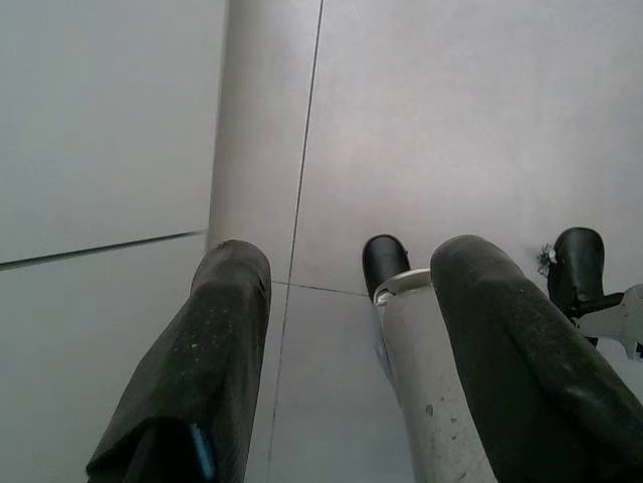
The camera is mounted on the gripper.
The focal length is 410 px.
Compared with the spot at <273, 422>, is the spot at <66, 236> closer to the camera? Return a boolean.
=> true
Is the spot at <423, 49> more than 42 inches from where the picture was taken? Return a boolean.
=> false
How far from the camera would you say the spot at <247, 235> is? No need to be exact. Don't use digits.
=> twenty-six inches
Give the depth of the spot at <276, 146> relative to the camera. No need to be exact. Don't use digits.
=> twenty-five inches
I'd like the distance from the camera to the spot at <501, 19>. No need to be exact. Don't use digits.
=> twenty-four inches
